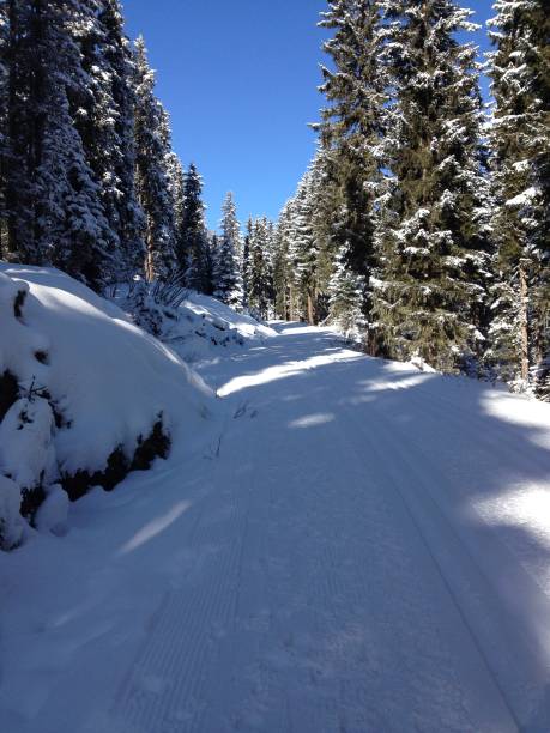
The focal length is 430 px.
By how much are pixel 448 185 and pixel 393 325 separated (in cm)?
445

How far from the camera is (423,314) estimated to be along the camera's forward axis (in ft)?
41.8

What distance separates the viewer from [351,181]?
16406 millimetres

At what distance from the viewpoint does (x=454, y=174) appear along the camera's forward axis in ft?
42.3

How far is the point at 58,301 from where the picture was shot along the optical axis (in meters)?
5.09

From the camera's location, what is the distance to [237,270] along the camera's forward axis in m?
41.8

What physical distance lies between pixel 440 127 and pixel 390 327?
5971 mm

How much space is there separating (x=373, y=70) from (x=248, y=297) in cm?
4770

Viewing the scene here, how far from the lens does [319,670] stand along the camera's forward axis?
2.07 metres

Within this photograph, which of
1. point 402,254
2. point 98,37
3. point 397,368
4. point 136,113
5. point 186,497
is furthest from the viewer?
point 136,113

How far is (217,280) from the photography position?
4078cm

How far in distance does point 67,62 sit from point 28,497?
1394 centimetres

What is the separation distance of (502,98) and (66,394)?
54.7 ft

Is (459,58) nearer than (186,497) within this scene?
No

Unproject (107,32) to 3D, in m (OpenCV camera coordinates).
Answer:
(-6.69, -13.31, 17.25)

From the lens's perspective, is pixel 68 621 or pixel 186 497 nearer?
pixel 68 621

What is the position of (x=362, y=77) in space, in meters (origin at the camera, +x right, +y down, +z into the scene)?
(3.31, -10.93, 16.34)

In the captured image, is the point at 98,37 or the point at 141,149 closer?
the point at 98,37

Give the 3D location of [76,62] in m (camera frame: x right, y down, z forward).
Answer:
(-5.90, -9.01, 12.84)

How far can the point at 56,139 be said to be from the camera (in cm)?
1207

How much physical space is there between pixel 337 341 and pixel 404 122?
12.2 metres

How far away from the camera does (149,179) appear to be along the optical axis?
2688 centimetres

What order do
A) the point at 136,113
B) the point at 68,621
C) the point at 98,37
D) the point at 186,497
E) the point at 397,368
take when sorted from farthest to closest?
1. the point at 136,113
2. the point at 98,37
3. the point at 397,368
4. the point at 186,497
5. the point at 68,621
